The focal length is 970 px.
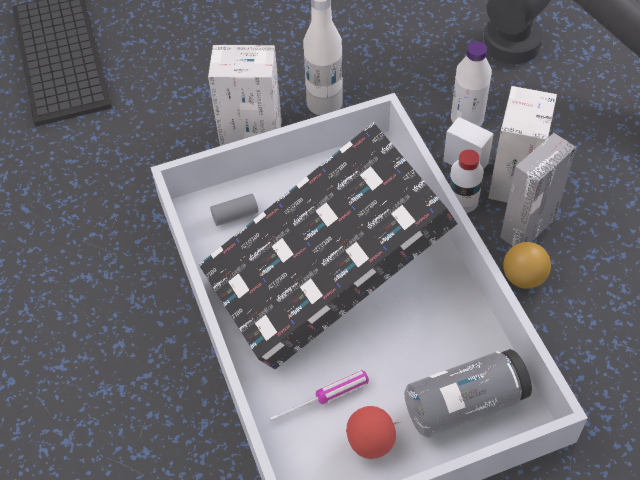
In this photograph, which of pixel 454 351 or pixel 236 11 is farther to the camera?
pixel 236 11

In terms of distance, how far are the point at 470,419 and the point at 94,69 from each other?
2.913 feet

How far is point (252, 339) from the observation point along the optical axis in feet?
4.27

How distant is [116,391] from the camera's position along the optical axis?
1.33 m

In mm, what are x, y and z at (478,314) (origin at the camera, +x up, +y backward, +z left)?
(-106, -1378, -226)

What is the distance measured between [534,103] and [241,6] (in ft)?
2.07

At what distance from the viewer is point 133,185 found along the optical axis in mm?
1535

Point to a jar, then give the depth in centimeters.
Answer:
(467, 392), 123.1 centimeters

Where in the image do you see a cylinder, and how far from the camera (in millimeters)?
(234, 209), 1462 millimeters

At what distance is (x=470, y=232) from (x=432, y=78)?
0.39 m

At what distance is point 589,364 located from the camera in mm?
1330

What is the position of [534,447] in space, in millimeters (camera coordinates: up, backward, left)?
(-261, -1218, -270)

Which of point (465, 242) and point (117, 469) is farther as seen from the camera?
point (465, 242)

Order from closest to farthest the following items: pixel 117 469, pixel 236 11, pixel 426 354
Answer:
pixel 117 469 → pixel 426 354 → pixel 236 11

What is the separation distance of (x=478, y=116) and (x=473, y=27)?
0.787 feet

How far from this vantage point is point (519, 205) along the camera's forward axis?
1.37 m

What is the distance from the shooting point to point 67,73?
65.30 inches

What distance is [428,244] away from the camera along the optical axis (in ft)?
4.29

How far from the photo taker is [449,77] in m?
1.65
